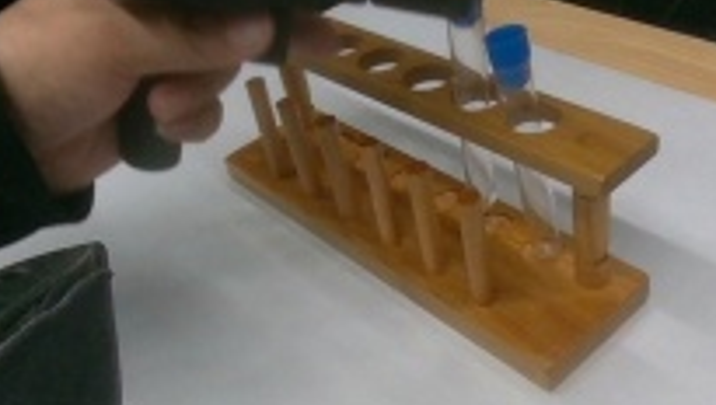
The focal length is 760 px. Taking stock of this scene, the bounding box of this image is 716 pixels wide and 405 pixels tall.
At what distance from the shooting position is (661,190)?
14.86 inches

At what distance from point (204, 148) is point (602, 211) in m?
0.284

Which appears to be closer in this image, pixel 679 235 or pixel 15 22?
pixel 15 22

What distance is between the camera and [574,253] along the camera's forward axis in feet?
1.018

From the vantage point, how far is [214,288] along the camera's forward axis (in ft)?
1.258

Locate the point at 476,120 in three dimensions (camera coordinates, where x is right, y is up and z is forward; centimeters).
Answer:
(4.8, 3.3, 30.2)

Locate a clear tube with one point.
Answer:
(469, 92)

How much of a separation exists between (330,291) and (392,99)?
0.097 m

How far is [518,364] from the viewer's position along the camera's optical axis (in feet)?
0.988

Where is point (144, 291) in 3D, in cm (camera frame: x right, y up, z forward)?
(-10.7, -4.5, 39.2)

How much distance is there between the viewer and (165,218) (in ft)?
1.447

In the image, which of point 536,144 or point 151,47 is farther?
point 536,144

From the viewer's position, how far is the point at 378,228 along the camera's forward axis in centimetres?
35.5

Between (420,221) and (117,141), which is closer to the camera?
(117,141)

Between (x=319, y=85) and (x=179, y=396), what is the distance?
264mm

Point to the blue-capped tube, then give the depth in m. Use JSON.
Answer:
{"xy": [508, 57], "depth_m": 0.276}

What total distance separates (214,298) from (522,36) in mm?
197

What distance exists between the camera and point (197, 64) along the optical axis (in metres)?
0.267

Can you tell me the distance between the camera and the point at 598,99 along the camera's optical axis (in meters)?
0.453

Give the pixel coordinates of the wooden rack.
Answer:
[438,204]
